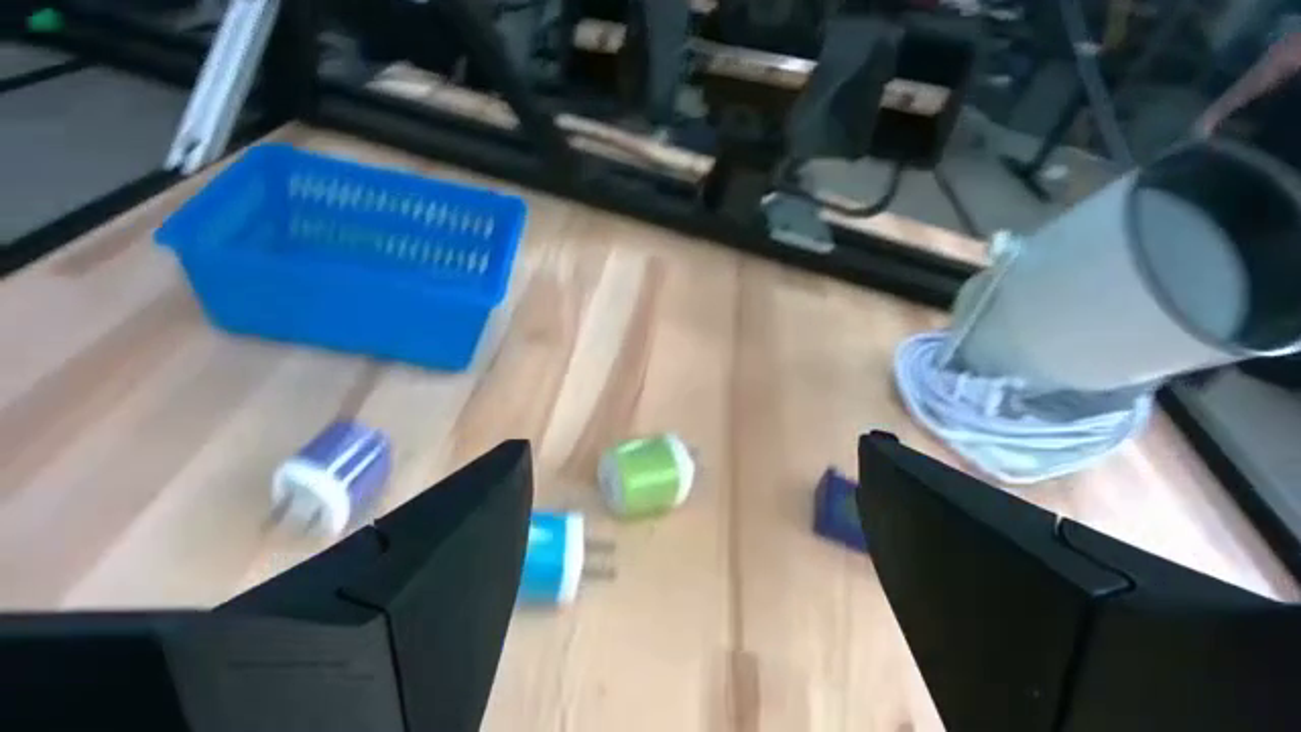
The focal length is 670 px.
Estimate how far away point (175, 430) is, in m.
0.279
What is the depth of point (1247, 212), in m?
0.337
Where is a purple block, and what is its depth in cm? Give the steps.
Position in the image: (838, 525)
Edge pixels: (829, 470), (842, 543)
Size in the image = sqrt((842 - 829)^2 + (543 - 470)^2) = 74 px
Real size: about 3.6 cm
Depth = focal length * real size / size in the image = 670 * 3.6 / 74 = 32.6 cm
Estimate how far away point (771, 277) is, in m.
0.519
